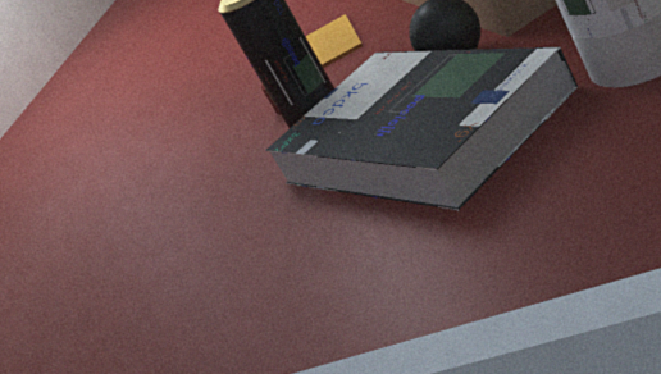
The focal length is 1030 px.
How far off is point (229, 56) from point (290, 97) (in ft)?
1.110

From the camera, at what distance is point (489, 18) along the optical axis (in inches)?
34.37

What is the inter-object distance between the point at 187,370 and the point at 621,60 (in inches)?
13.89

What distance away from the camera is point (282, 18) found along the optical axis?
2.804 feet

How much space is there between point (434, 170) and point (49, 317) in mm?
370

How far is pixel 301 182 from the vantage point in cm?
82.0

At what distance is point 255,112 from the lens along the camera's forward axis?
100.8 cm

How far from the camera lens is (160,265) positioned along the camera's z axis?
0.827 metres

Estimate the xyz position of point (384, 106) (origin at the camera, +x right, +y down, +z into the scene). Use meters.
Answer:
(0.041, -0.060, 0.780)

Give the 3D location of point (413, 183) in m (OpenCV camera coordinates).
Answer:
(0.056, -0.002, 0.698)

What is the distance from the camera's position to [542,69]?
2.344 feet

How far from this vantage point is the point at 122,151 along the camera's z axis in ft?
3.632

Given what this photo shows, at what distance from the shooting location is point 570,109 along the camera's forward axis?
0.714 metres

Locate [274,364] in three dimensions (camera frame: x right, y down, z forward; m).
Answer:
(-0.034, 0.108, 0.634)

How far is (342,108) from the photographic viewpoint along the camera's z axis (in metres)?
0.817
